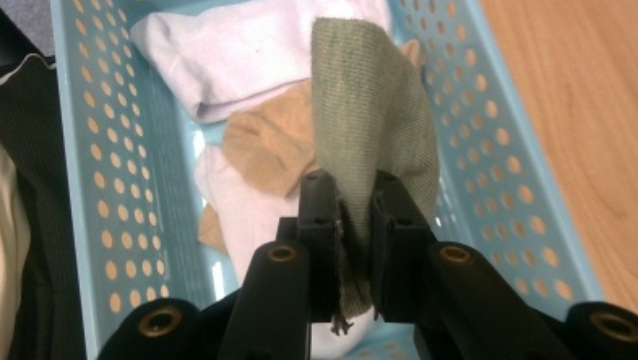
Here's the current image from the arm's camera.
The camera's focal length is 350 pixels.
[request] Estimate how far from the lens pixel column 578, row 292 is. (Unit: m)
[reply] About 0.150 meters from the camera.
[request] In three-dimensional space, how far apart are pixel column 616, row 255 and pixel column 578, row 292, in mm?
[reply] My estimate is 116 millimeters.
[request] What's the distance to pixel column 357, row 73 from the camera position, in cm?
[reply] I'd estimate 8.1 centimeters.
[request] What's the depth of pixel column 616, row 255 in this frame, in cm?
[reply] About 23.0 centimeters.
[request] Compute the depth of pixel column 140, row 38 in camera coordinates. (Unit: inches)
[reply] Roughly 9.7 inches.
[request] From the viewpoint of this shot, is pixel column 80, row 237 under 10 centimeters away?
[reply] no
